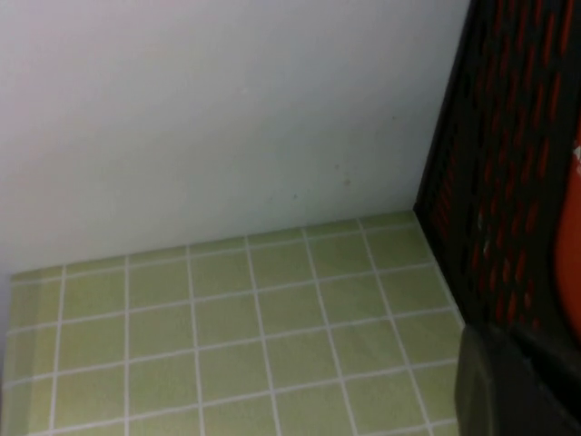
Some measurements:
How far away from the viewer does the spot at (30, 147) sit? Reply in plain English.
I'd estimate 385 millimeters.
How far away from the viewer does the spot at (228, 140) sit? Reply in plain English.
I'd estimate 418 millimeters.
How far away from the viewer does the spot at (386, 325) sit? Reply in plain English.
I'd estimate 446 millimeters.
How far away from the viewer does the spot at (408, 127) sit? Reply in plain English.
I'd estimate 448 millimeters.
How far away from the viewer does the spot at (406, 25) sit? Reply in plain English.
I'd estimate 376 millimeters.
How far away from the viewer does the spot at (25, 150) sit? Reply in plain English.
I'd estimate 387 millimeters.
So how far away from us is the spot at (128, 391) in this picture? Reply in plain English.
It's about 409 millimeters away.
